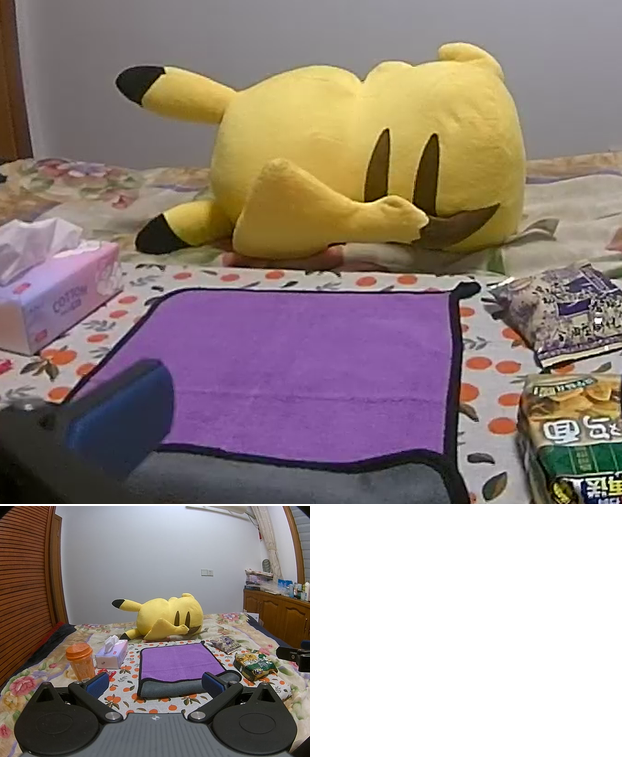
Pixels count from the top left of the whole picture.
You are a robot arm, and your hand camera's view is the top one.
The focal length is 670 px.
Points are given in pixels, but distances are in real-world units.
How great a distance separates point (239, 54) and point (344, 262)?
127.4cm

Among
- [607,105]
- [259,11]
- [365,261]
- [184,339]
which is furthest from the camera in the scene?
[259,11]

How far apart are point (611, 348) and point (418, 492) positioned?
0.828 ft

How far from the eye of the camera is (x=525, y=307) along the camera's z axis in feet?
1.826

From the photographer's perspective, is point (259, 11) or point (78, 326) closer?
point (78, 326)

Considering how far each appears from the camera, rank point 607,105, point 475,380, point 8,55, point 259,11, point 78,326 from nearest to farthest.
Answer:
point 475,380 → point 78,326 → point 607,105 → point 259,11 → point 8,55

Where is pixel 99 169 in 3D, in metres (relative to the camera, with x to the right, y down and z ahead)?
(-0.395, -0.147, 1.212)

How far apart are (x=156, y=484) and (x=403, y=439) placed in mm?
163

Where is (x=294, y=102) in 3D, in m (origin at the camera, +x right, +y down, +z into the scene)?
(-0.021, -0.178, 0.801)

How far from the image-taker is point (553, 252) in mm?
760

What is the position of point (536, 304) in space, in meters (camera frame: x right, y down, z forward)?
(0.188, 0.046, 0.549)

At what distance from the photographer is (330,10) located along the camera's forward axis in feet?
5.868

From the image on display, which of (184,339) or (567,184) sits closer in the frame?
(184,339)

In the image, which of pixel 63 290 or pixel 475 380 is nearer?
pixel 475 380

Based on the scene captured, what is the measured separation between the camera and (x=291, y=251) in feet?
2.535

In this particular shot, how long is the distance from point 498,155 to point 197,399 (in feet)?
1.426

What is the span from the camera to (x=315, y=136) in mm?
781

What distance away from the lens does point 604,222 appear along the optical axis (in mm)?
833

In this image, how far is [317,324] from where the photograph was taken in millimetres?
608

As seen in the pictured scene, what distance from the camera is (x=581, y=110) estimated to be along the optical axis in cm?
170.8

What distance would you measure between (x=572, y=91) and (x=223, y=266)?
1.279 meters

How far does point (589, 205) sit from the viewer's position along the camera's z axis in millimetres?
896

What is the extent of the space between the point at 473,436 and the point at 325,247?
403mm
